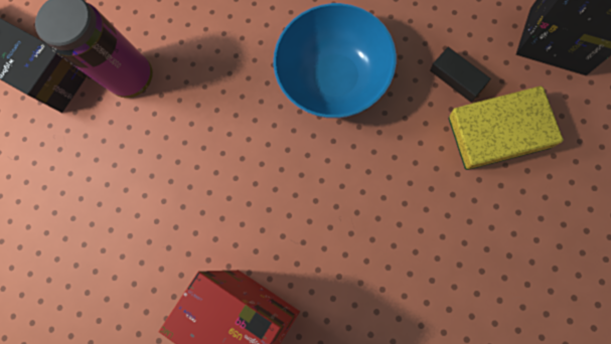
Checking the jar at (93, 44) against the spot at (220, 256), the farther from the camera turns out to be the spot at (220, 256).
Checking the spot at (214, 343) against the spot at (466, 134), the farther from the camera turns out to be the spot at (466, 134).
The camera is separated from the bowl at (334, 60) by 61.1 cm.
The camera is separated from the spot at (543, 92) by 54.5 cm.
The range from the camera to the spot at (304, 216) is 57.8 cm.
Relative to the camera, the spot at (319, 65) sits at a depth of 61.1 cm.
